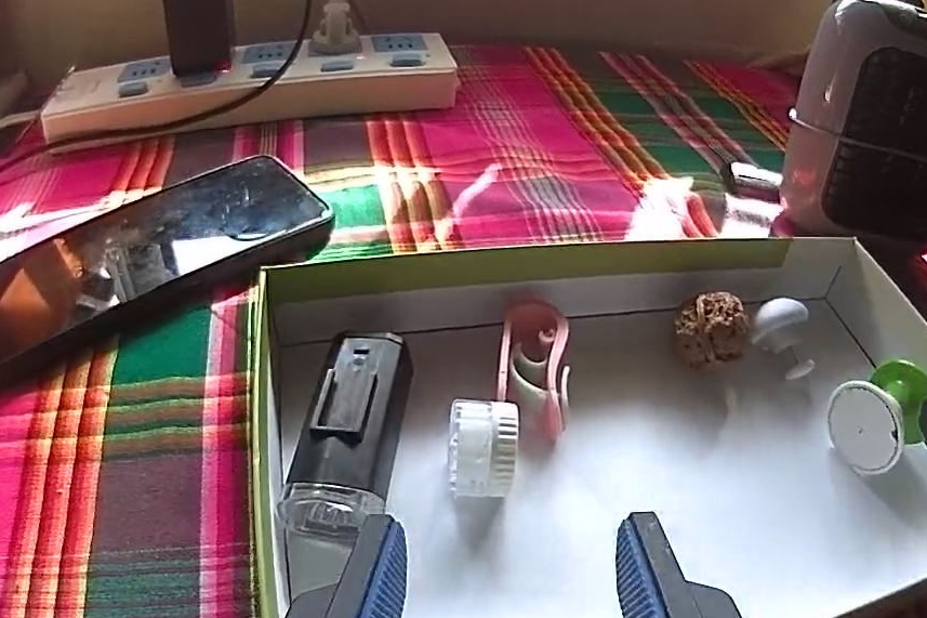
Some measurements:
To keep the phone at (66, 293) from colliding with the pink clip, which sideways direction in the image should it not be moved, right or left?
right

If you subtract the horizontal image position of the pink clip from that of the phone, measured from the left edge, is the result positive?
no

